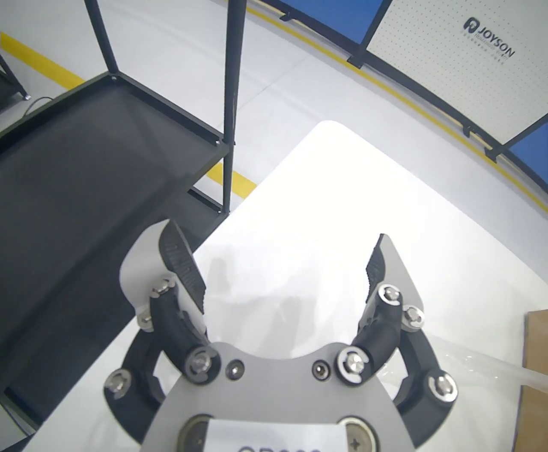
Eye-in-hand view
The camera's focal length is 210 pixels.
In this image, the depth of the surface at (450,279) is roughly 225 mm.
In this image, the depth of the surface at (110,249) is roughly 343 mm.
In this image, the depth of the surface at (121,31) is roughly 1173 mm.
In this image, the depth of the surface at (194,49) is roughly 1264 mm.
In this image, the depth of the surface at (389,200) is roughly 251 mm.
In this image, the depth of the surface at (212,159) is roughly 460 mm.
